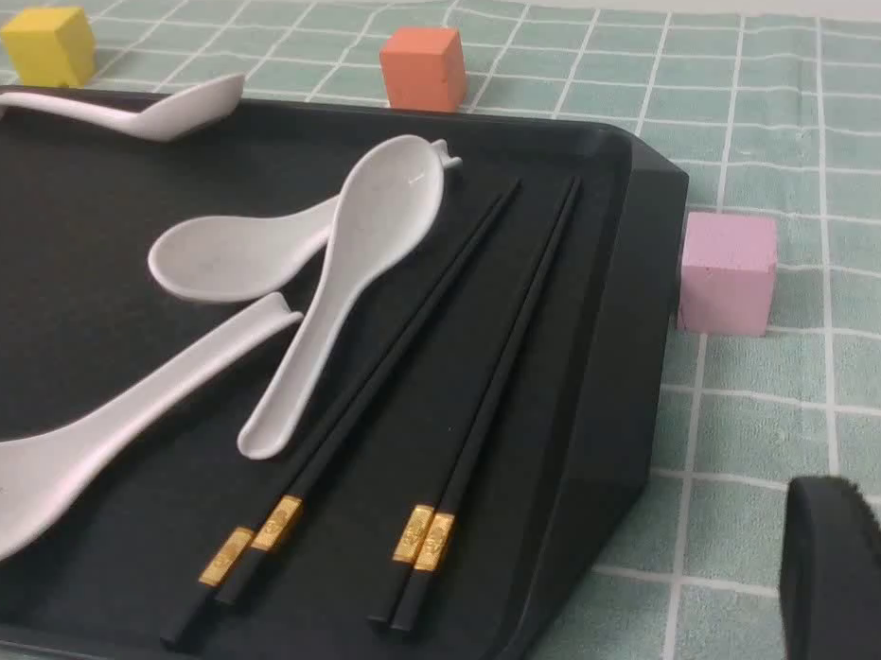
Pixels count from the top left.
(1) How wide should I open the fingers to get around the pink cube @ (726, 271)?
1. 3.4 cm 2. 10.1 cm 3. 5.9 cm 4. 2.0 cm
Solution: 1
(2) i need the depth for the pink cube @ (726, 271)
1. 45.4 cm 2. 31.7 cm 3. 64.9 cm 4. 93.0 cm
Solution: 2
